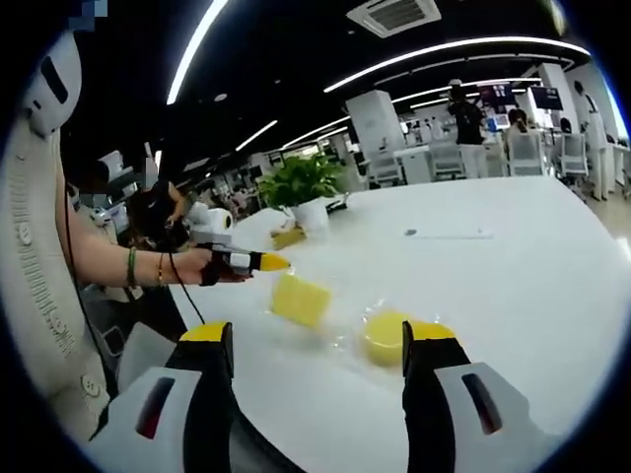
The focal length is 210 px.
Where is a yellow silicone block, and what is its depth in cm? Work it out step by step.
Position in the image: (301, 301)
Edge pixels: (274, 290), (325, 311)
Span in pixels = √((325 - 274)² + (311 - 290)²) = 55 px
Actual span ≈ 9.0 cm
Depth = focal length · actual span / span in pixels = 210 · 9.0 / 55 = 34.4 cm
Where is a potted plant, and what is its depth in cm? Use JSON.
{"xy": [306, 179], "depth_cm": 81.7}
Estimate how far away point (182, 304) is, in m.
0.625
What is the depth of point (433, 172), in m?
2.808
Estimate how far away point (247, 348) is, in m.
0.358
